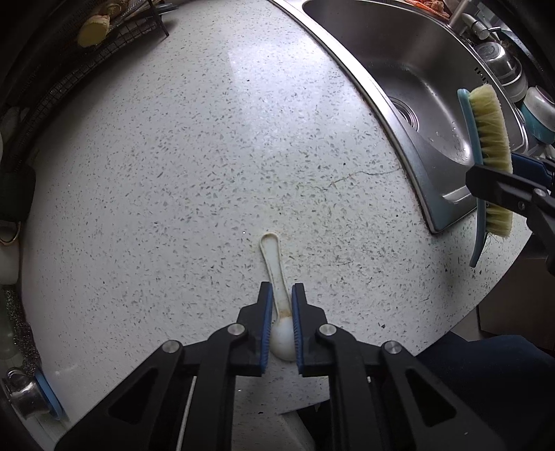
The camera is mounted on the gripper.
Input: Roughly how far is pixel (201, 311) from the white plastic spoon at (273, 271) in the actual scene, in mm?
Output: 54 millimetres
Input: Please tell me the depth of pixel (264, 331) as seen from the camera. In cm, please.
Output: 7.9 centimetres
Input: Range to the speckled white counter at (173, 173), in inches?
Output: 5.1 inches
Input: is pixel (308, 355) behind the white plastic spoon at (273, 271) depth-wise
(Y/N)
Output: N
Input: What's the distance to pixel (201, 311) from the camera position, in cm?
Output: 12.0 centimetres
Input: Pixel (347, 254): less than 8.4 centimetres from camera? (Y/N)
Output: N
